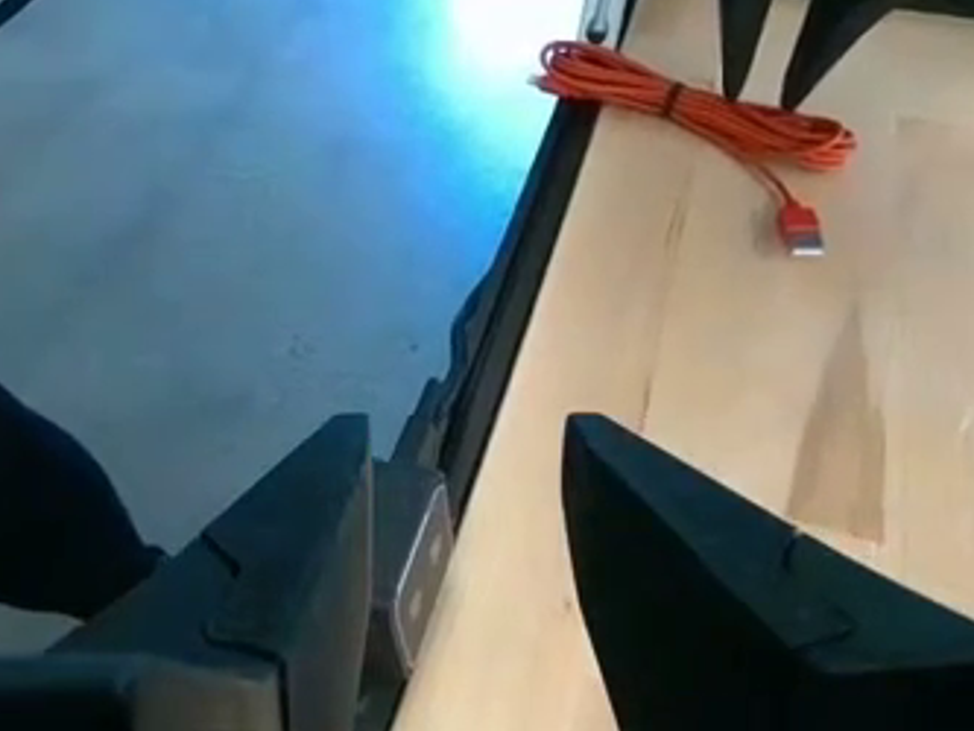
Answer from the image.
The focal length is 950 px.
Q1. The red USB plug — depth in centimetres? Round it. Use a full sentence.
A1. The z-distance from the camera to the red USB plug is 40 centimeters.

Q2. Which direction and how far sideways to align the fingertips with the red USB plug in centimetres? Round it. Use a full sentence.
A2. Relative to the jaws, the side-to-side position of the red USB plug is 16 centimeters right.

